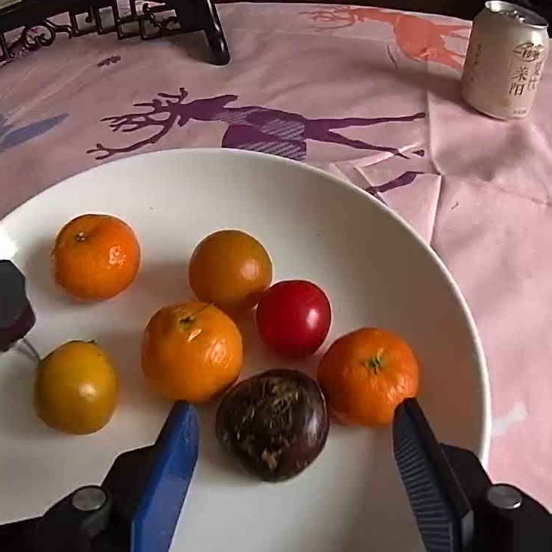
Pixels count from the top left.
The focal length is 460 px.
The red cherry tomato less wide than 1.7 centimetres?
Nope.

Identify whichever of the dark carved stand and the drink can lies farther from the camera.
The dark carved stand.

